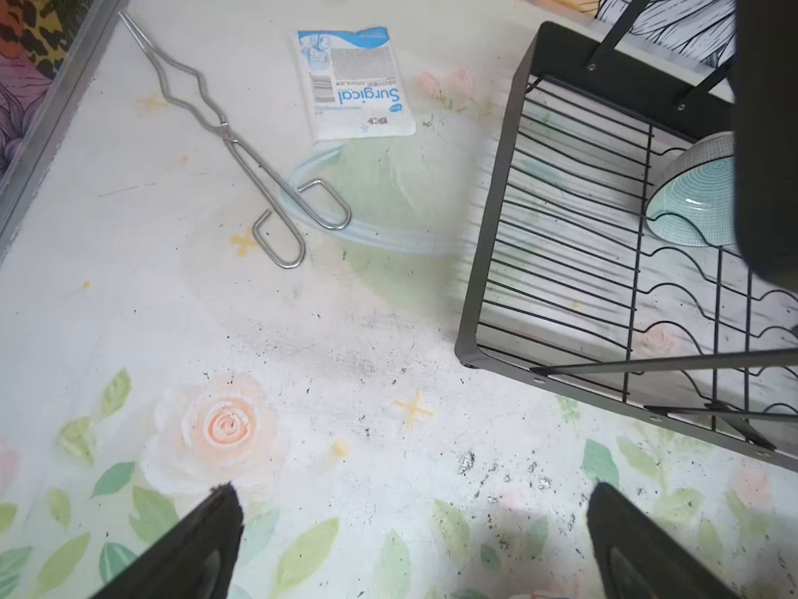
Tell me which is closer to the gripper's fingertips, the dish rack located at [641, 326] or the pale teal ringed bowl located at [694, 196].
the dish rack
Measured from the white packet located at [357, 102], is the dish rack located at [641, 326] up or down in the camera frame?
down
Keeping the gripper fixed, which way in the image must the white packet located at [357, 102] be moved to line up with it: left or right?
right
